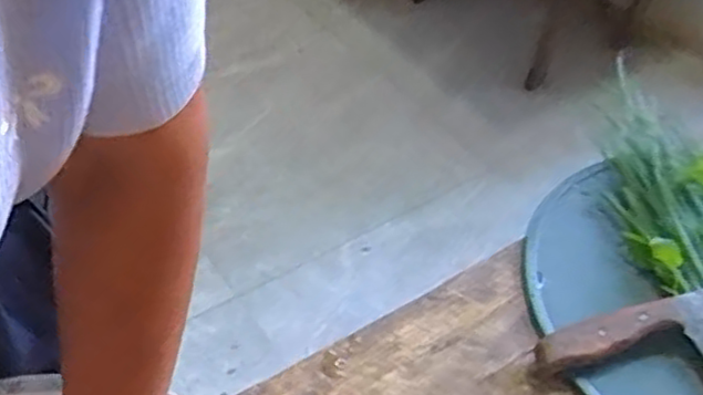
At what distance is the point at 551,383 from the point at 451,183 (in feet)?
2.966

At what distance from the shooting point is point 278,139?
5.460 ft

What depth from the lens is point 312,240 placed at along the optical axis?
57.92 inches

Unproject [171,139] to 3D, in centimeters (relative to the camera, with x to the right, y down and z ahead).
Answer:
(-7.7, -2.4, 31.9)

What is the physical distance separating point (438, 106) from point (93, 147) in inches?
55.24

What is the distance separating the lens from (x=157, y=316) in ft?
1.189

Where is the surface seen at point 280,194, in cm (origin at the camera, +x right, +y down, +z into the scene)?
(-15.0, -0.6, 157.3)

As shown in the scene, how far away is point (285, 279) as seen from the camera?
138.9 centimetres

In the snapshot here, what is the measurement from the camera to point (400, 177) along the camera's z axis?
1.519 meters

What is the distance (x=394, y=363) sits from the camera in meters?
0.629

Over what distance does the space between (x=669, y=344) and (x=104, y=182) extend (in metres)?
0.488

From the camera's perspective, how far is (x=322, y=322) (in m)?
1.334

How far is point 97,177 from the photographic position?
0.325 meters

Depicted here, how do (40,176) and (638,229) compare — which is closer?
(40,176)

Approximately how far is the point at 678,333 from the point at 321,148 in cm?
105.2

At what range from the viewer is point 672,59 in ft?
6.080

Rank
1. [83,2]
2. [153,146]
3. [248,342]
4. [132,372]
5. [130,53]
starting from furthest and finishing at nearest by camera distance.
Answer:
[248,342], [132,372], [153,146], [130,53], [83,2]

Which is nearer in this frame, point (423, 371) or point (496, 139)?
point (423, 371)

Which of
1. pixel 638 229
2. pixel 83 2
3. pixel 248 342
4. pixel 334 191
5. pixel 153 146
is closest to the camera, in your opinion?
pixel 83 2

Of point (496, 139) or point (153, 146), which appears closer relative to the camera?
point (153, 146)

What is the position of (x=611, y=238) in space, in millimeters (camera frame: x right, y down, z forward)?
(224, 37, 724)

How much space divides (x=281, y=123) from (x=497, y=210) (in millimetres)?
500

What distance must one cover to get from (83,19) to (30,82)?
0.031 metres
